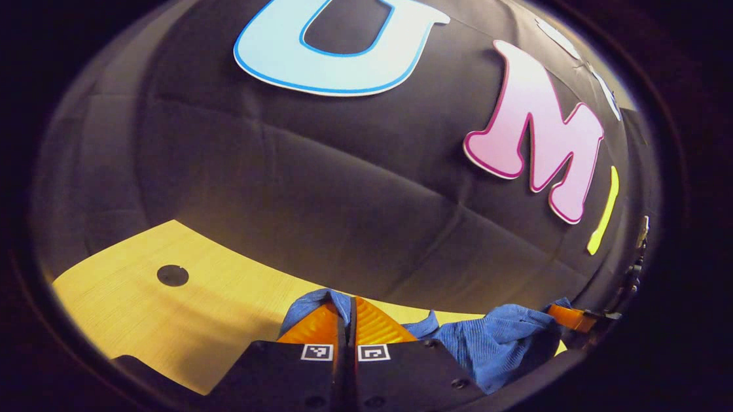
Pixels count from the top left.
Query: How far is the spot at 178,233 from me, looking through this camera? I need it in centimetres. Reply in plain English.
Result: From the viewpoint of this photo, the spot at 178,233 is 27.9 centimetres away.
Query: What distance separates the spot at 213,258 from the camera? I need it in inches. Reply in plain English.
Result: In camera coordinates, the spot at 213,258 has a depth of 11.0 inches.
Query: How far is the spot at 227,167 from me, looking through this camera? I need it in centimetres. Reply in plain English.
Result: The estimated depth of the spot at 227,167 from the camera is 27.1 centimetres.
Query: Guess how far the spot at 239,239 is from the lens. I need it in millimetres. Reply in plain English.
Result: The z-distance from the camera to the spot at 239,239 is 323 millimetres.
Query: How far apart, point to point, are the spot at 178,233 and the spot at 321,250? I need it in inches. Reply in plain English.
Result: The spot at 178,233 and the spot at 321,250 sit about 11.4 inches from each other.
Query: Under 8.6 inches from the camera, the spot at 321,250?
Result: no
